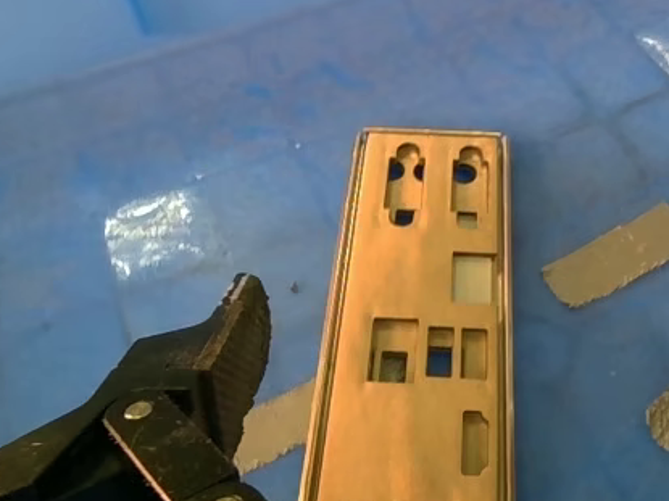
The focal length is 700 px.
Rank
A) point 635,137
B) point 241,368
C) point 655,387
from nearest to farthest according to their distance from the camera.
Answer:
point 241,368
point 655,387
point 635,137

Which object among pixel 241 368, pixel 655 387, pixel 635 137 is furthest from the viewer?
pixel 635 137

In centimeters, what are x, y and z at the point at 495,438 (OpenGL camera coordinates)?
(3.9, -4.6, -16.6)

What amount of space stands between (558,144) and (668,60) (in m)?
0.061

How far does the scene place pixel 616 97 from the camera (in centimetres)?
23.7

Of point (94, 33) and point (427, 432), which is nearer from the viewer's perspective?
point (427, 432)

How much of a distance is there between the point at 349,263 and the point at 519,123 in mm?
83

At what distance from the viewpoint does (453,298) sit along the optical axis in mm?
191

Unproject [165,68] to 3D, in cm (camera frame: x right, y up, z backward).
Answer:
(-6.1, 6.7, -27.3)

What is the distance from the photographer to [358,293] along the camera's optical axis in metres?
0.196

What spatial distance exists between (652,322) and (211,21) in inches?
7.63

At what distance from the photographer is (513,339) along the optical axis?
0.189 m

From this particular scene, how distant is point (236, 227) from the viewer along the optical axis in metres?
0.228

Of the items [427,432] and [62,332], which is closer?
[427,432]

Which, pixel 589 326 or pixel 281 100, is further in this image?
pixel 281 100

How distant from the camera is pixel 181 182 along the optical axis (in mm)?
242

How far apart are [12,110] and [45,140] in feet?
0.068

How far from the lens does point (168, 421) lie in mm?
109

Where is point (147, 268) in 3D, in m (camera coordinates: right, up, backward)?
(-0.055, -0.006, -0.224)

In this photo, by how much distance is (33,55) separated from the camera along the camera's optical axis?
0.880 ft

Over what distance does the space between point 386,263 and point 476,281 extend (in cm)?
2.6

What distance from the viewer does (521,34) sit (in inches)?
10.28

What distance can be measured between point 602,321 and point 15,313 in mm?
170
